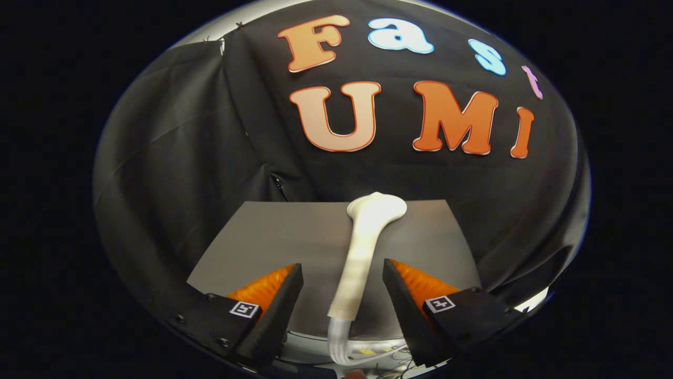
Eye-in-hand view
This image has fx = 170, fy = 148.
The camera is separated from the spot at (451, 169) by 24 inches.
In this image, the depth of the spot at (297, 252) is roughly 11 inches.
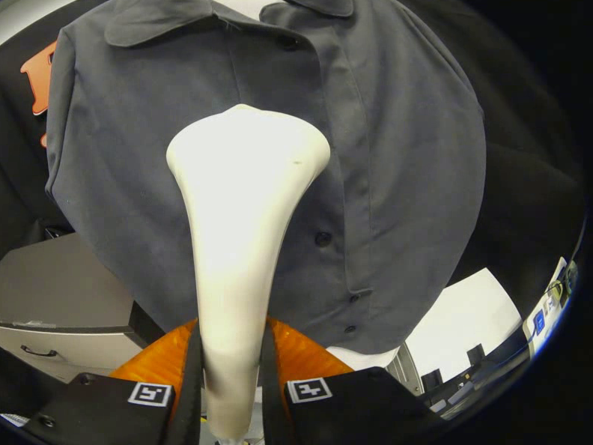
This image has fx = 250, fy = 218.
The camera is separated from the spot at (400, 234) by 10 inches.
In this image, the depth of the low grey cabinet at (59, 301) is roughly 8 inches.
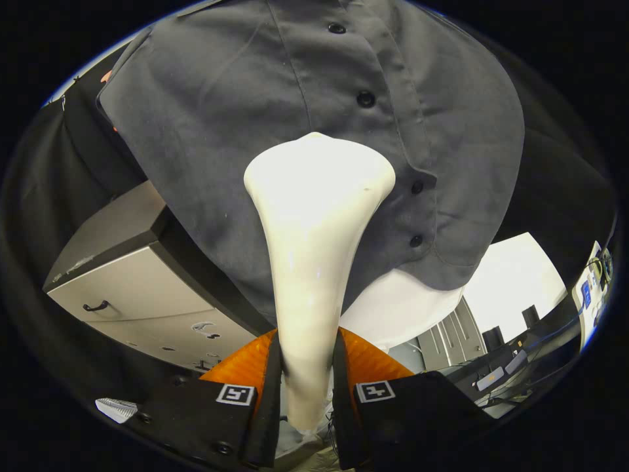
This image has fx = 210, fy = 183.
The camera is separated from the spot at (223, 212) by 7 inches.
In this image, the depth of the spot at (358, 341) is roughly 4 inches.
